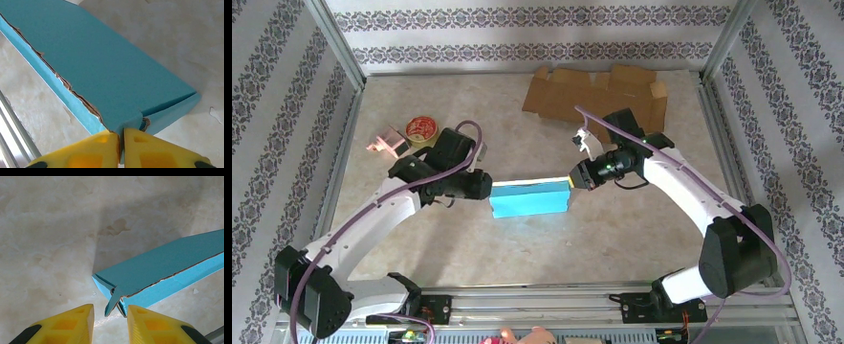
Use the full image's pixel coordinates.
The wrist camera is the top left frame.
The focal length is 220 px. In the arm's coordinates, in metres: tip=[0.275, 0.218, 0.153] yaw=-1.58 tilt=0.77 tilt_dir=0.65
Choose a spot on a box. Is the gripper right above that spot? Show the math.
Box: at (88, 56)
Spot straight below the gripper: (154, 126)
Offset right in the picture ~ -0.046 m
Offset up in the picture ~ 0.045 m
Picture right, in the arm's axes = (cos(yaw), sin(yaw)) = (cos(-1.58), sin(-1.58)) = (-0.009, -1.000)
Picture up, in the arm's axes = (-sin(yaw), cos(yaw)) = (1.000, -0.009)
Move = offset right * picture right + offset up * picture up = -0.046 * (-0.009, -1.000) + 0.045 * (1.000, -0.009) = (0.045, 0.046) m
Target = tip + move = (0.275, 0.218) + (0.045, 0.046) = (0.320, 0.264) m
Distance to move = sqrt(0.045**2 + 0.046**2) = 0.064 m
Lined up (within 0.02 m)? 0.064 >= 0.02, so no
